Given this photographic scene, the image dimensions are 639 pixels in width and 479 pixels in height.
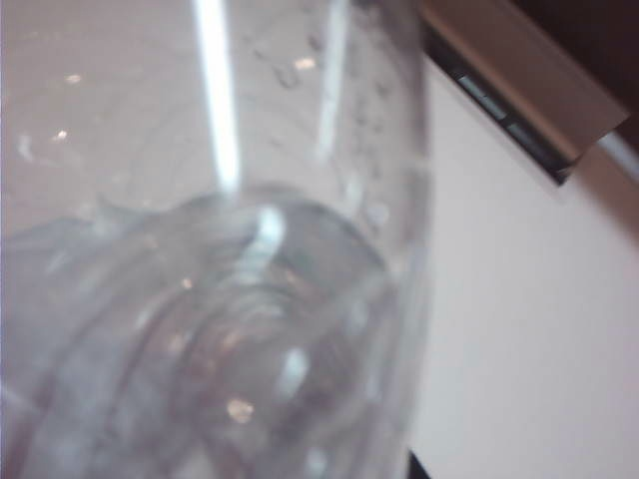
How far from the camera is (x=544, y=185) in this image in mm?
421

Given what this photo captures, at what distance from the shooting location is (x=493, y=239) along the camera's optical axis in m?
0.35

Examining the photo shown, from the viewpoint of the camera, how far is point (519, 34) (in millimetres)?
469

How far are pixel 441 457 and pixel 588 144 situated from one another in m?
0.39

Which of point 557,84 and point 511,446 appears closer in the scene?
point 511,446

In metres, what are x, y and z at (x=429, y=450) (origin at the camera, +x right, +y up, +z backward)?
(0.054, -0.109, -0.234)

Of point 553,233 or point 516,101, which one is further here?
point 516,101

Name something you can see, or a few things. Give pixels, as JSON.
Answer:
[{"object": "clear bottle", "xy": [221, 300]}]

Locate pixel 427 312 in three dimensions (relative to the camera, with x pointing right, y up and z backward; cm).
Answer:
(6.3, -4.6, -28.1)

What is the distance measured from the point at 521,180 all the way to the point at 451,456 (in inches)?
10.35

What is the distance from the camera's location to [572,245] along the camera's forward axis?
1.278ft

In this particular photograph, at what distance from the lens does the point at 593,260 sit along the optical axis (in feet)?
1.28

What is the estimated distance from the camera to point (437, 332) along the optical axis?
0.906ft

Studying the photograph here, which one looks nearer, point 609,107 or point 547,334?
point 547,334

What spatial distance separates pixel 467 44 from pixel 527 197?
0.20 meters

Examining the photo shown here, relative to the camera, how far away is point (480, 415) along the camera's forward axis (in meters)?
0.26

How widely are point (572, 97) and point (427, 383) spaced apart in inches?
14.51

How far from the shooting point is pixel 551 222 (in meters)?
0.39
